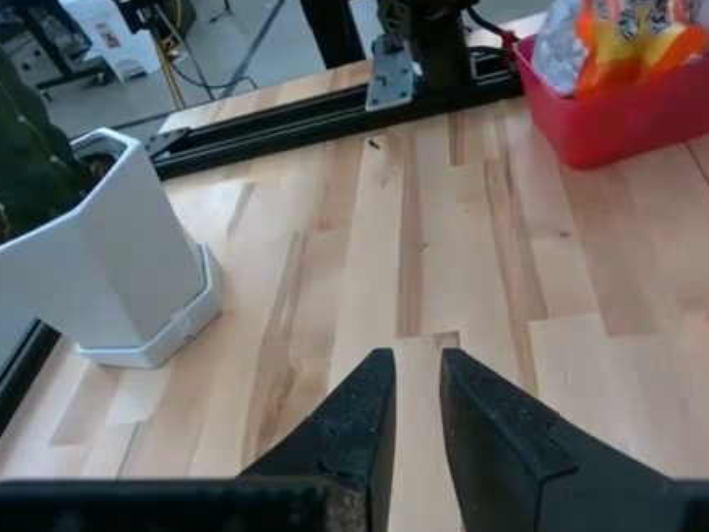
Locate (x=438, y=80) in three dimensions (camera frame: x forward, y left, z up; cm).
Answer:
(52.6, -8.4, 18.5)

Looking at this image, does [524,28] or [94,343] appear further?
[524,28]

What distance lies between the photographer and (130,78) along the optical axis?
3868mm

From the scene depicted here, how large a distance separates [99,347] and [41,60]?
5.14 meters

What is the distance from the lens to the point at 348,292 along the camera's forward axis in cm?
39.8

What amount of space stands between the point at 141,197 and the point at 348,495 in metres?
0.36

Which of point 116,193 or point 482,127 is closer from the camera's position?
point 116,193

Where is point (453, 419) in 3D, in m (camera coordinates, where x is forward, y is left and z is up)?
(0.090, -0.017, -0.027)

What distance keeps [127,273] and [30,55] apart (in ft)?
17.99

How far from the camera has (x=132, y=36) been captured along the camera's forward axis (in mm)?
3620

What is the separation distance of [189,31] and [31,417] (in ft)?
13.94

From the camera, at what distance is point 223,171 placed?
0.60 m

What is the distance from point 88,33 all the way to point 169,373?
13.238 feet

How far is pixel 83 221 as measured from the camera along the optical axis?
32.5cm

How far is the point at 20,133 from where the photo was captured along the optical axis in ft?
1.07

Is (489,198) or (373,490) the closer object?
(373,490)

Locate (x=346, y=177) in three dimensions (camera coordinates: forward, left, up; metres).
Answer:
(0.508, 0.007, 0.085)

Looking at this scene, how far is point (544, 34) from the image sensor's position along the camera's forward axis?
39.8 cm

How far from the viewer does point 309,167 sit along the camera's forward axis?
0.54 meters

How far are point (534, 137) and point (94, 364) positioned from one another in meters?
0.42

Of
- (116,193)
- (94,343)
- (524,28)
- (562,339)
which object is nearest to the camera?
(562,339)

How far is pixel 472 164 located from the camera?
0.46m

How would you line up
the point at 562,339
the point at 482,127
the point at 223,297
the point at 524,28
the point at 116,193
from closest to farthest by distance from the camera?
the point at 562,339 → the point at 116,193 → the point at 223,297 → the point at 482,127 → the point at 524,28
